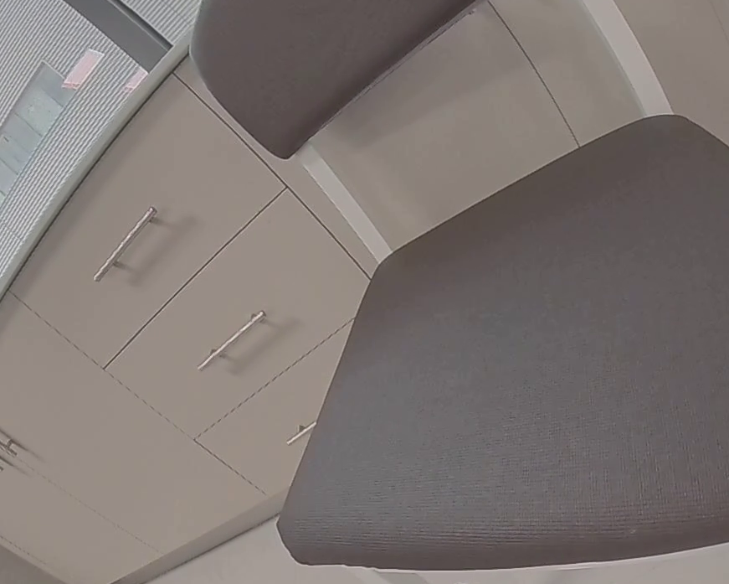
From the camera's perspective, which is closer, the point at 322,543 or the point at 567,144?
the point at 322,543

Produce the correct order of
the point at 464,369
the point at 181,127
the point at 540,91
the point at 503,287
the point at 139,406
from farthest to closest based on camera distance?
1. the point at 139,406
2. the point at 540,91
3. the point at 181,127
4. the point at 503,287
5. the point at 464,369

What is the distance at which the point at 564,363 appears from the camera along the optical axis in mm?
232

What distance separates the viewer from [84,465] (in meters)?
0.728

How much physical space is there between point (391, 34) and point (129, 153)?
376 millimetres

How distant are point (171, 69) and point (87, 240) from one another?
279 mm

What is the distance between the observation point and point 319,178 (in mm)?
517

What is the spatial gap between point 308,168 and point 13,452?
2.794 feet

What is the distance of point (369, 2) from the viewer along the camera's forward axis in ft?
1.267

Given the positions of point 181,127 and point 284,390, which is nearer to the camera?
point 181,127

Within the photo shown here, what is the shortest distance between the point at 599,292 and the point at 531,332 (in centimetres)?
4.7

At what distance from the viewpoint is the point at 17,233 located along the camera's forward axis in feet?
3.178

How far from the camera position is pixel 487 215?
434 millimetres

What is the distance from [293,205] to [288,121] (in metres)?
0.166

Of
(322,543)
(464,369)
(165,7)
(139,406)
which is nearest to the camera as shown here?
(322,543)

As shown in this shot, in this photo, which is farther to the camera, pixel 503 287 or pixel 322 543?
pixel 503 287

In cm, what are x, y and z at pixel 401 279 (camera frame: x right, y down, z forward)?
(3.8, -1.3, 45.5)

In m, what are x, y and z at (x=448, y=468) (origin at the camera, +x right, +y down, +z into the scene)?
(0.048, 0.092, 0.224)

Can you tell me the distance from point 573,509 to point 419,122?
53.7cm

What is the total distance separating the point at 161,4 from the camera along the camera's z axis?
84.3 centimetres

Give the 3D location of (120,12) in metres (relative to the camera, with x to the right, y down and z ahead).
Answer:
(-0.493, -0.655, 0.802)

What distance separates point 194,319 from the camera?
0.651 m

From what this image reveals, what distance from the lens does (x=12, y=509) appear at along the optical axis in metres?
0.740
